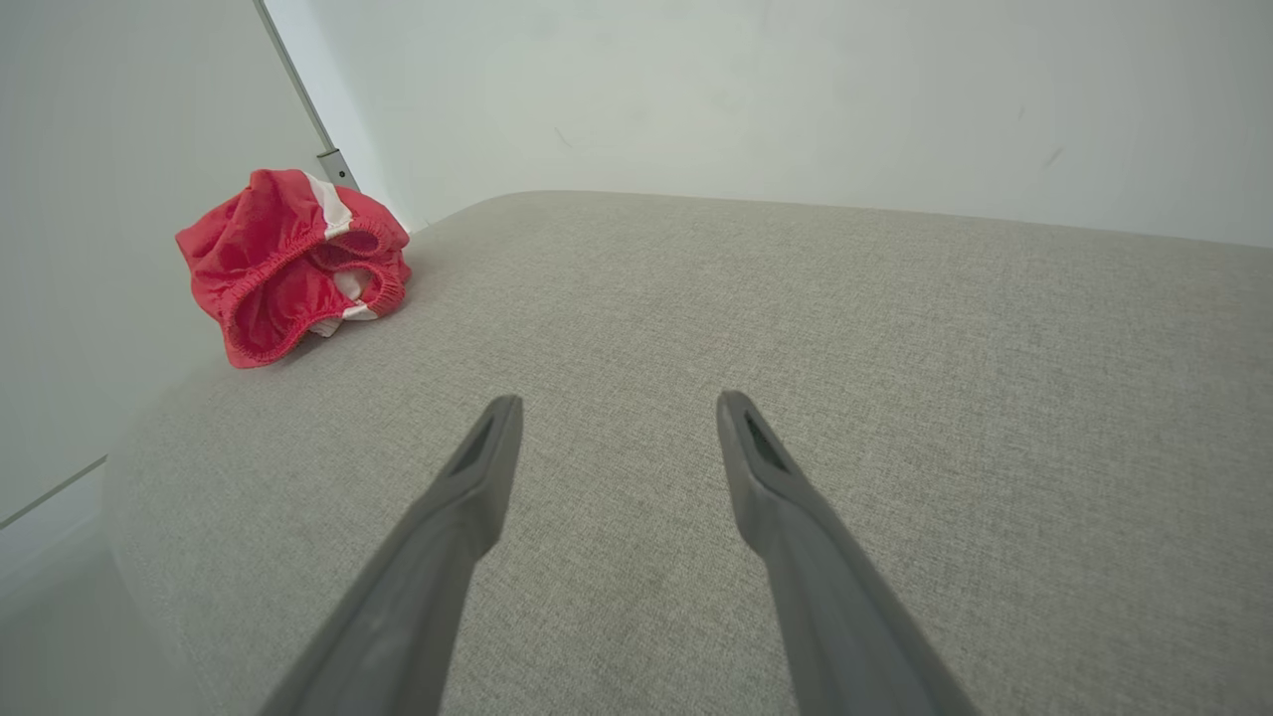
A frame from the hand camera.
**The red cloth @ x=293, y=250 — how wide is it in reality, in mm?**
142 millimetres

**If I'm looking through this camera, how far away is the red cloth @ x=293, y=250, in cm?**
33.0 centimetres

